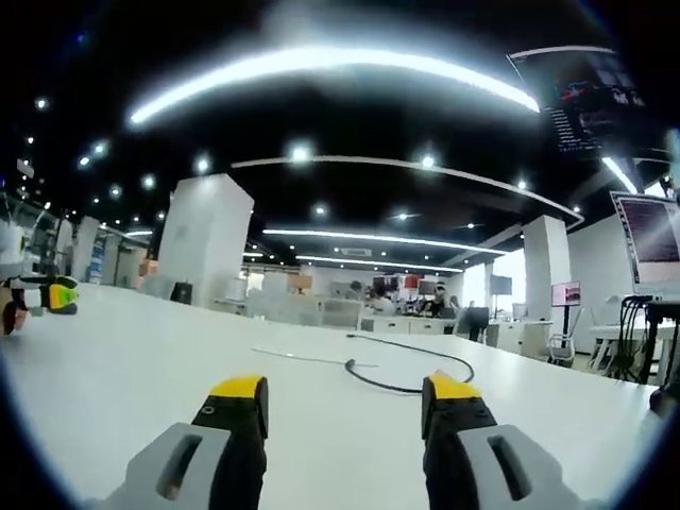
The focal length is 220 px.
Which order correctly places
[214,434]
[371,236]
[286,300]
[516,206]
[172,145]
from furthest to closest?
[371,236] → [516,206] → [172,145] → [286,300] → [214,434]

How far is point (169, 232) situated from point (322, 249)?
3.42 m

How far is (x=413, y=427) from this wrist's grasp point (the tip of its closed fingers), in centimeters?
16.1

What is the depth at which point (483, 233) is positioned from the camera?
460.7 cm

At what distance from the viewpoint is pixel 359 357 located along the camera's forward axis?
0.53 metres

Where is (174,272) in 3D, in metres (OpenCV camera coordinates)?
(-2.328, 0.029, 2.493)

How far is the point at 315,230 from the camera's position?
5408 mm

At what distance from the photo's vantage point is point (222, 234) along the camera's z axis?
287.4 centimetres

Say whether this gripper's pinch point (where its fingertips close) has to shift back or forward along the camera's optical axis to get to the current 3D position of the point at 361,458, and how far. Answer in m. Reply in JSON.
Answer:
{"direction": "forward", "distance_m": 0.021}

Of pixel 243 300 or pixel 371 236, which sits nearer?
pixel 243 300

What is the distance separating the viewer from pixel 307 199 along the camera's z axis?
168.29 inches

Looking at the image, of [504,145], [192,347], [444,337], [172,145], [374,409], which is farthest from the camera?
[172,145]

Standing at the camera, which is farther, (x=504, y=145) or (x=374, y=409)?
(x=504, y=145)

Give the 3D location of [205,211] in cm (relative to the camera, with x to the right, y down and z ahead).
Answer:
(-188.9, -80.5, 261.6)

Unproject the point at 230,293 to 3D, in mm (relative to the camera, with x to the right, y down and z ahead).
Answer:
(-1416, 293, 2572)

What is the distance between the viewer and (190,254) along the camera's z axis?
252.4cm

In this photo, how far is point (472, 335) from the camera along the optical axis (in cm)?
200.6

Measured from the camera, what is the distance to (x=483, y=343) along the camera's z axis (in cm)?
208.4

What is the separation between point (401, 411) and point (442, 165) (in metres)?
3.29

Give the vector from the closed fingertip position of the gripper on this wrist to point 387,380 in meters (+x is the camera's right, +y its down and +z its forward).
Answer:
(0.068, 0.144, 0.240)

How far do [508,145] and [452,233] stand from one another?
124.54 inches

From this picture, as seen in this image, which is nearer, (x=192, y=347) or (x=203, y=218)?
(x=192, y=347)

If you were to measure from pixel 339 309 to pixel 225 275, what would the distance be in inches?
73.68

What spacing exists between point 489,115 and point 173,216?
14.279 ft

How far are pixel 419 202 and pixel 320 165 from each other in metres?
1.92

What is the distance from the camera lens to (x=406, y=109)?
1920 mm

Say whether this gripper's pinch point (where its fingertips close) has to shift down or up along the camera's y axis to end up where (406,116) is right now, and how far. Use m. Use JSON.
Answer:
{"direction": "up", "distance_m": 1.771}
